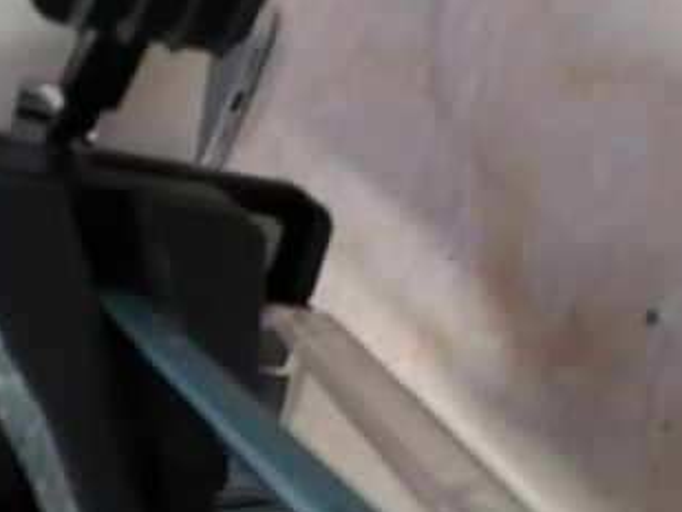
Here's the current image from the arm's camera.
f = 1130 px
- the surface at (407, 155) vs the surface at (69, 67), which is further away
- the surface at (407, 155)
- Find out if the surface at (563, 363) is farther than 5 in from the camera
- yep
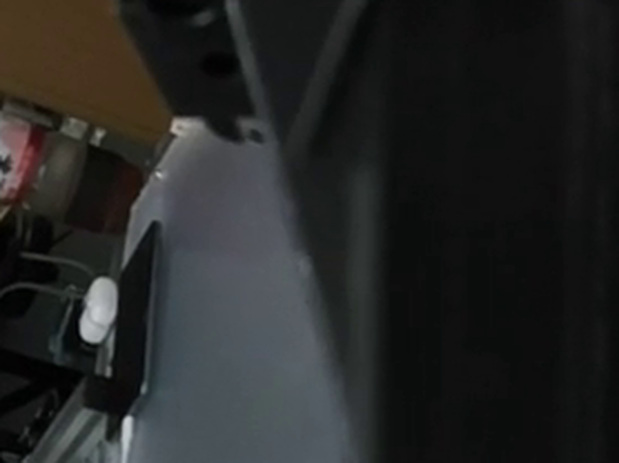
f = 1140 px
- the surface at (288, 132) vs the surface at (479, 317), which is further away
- the surface at (288, 132)
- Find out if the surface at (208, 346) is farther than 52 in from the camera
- nope
